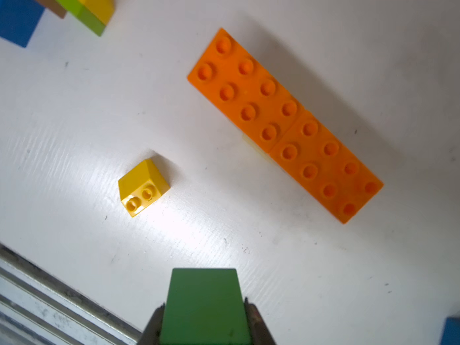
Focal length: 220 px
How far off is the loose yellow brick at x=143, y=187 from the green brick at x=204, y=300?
0.104 metres.
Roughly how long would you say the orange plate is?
0.063 metres.
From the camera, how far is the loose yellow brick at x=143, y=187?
0.173 metres.
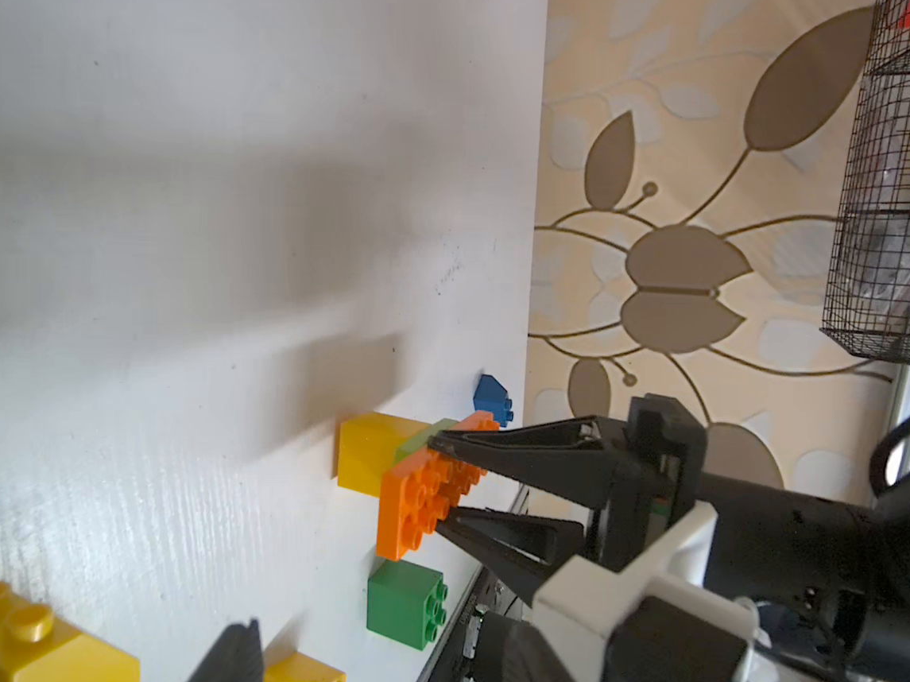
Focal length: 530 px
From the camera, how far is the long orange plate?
0.237 metres.
